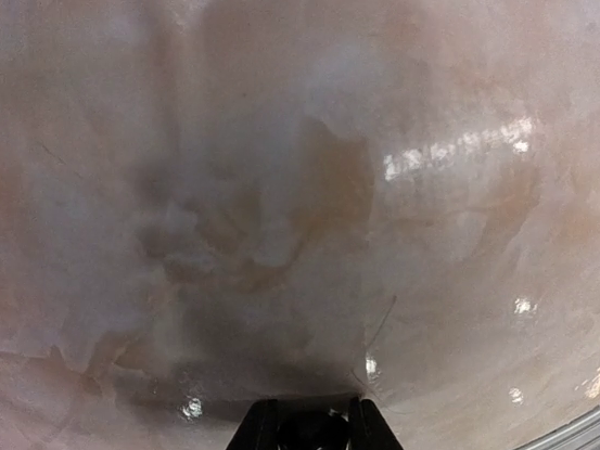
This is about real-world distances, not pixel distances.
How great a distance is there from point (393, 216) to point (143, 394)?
77 millimetres

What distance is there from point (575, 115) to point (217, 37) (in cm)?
6.9

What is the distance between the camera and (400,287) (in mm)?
77

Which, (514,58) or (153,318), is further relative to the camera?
(153,318)

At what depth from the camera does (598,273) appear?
0.08m

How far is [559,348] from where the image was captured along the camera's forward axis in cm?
9.5

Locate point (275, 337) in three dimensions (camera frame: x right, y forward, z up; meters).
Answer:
(-0.005, 0.081, -0.024)

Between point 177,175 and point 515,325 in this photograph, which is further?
point 515,325

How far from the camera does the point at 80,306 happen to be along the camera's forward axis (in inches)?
2.90

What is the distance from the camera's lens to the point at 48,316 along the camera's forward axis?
0.245 ft

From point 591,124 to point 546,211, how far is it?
0.02 meters

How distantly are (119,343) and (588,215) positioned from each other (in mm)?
114

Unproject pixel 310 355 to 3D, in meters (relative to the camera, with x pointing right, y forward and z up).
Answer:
(0.002, 0.084, -0.030)

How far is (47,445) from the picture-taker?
10.4 cm

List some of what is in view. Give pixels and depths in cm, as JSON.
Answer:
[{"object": "small black earbud", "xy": [317, 437], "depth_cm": 8.6}]

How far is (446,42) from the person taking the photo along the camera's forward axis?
0.178ft

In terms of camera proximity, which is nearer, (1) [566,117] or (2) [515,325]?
(1) [566,117]

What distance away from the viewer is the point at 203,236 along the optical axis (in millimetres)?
68
